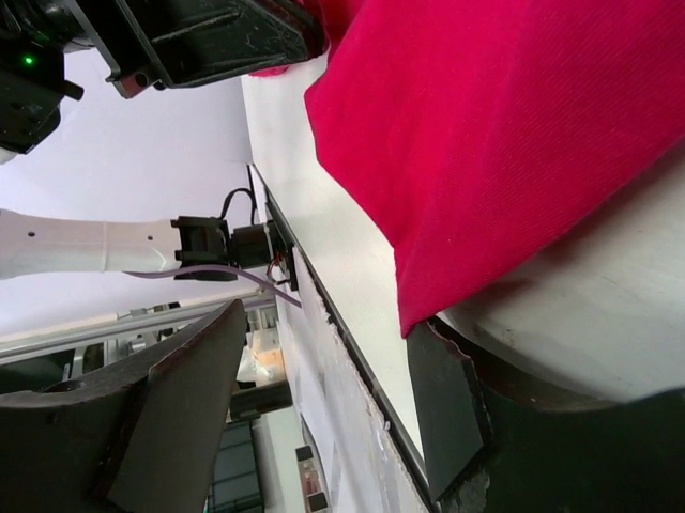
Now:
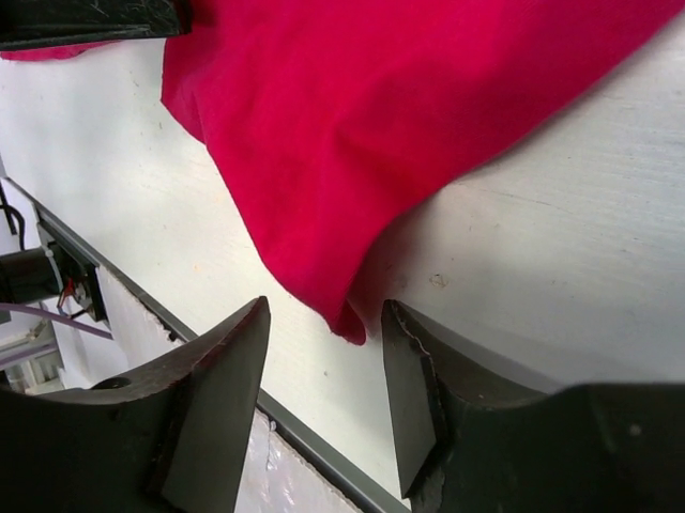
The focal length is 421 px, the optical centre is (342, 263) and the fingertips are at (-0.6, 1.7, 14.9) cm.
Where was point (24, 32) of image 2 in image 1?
[205, 70]
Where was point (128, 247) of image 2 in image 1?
[309, 235]
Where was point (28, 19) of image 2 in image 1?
[209, 59]
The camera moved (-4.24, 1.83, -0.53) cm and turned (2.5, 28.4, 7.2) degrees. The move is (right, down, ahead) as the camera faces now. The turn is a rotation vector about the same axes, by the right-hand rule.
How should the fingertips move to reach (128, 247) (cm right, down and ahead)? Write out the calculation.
In image 1: (309, 235)
Lens distortion: small
Corrected for the turn = (309, 235) rotated by (-2.5, -28.4, -7.2) degrees = (68, 270)
Shift in x = 68 − 128 = -60 px
Pixels from centre = 68 − 342 = -274 px
Depth = (focal length × move right − pixels from centre × move ahead) / shift = (421 × (-4.24) − (-274) × (-0.53)) / (-60) = (-1785.04 − 145.22) / (-60) = -1930.26 / (-60) = 32.2 cm
Right of the camera ≈ -16.5 cm
Down from the camera ≈ -1.2 cm
Offset = (right, down, depth) − fingertips = (-16.5, -1.2, 32.2) − (-0.6, 1.7, 14.9) = (-15.9, -2.9, 17.3) cm
Between the fingers? no
